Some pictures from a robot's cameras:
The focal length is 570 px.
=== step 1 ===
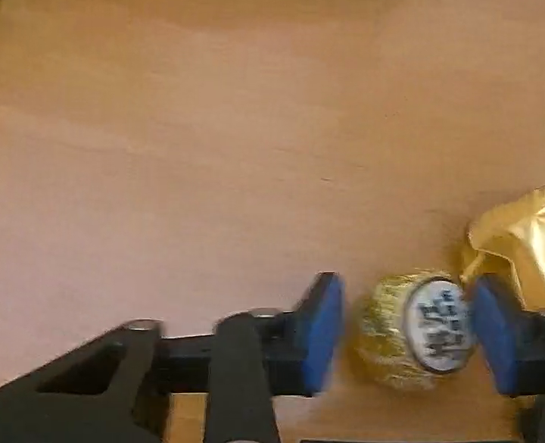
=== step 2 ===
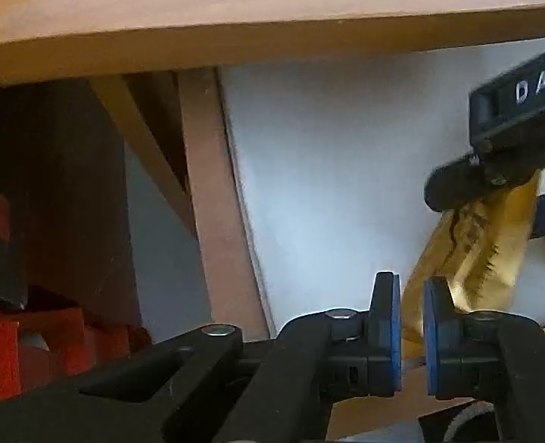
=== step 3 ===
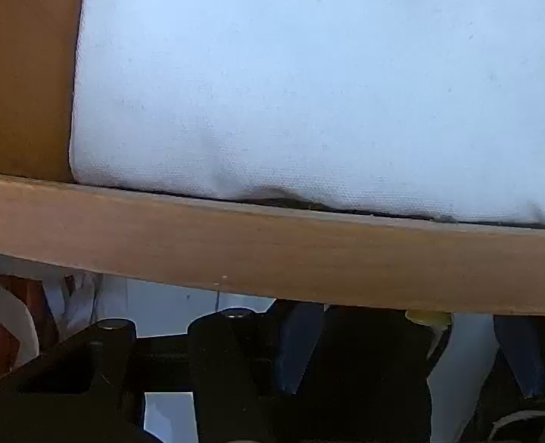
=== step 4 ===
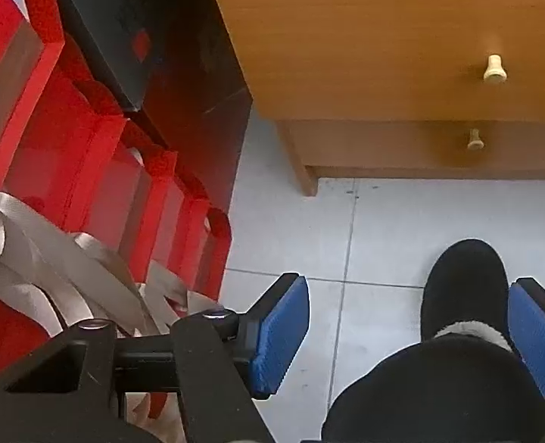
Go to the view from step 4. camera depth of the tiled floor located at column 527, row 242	640 mm
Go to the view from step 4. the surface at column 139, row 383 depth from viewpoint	97 mm
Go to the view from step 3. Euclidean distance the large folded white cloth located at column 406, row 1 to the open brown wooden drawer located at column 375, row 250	140 mm
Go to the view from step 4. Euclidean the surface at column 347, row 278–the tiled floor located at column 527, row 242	226 mm
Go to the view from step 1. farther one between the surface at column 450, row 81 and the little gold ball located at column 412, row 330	the surface at column 450, row 81
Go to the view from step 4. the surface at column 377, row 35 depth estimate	348 mm
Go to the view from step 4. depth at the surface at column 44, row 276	337 mm
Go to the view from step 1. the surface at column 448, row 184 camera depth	206 mm
